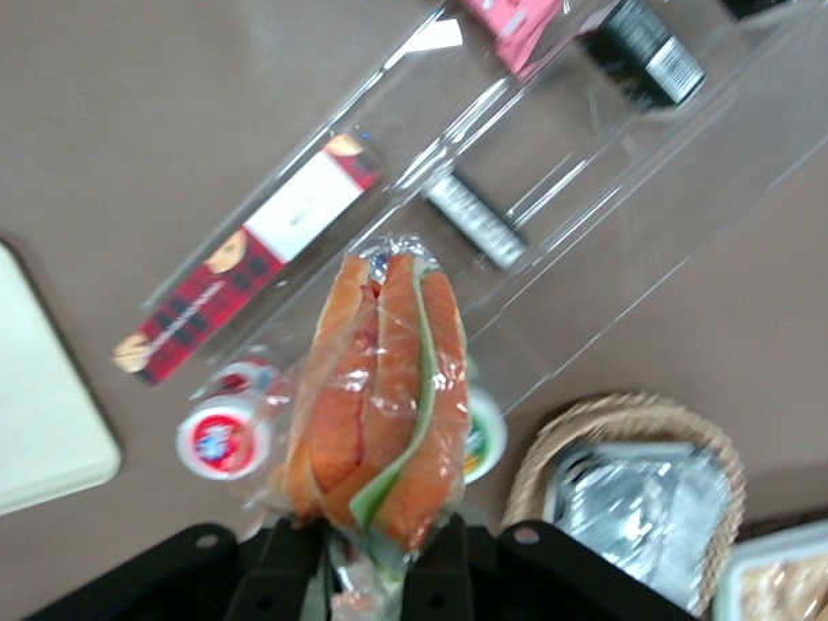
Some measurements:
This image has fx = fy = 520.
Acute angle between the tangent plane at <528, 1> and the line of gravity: 85 degrees
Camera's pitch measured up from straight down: 18 degrees
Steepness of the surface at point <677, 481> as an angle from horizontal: 12 degrees
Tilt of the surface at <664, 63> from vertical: 88 degrees
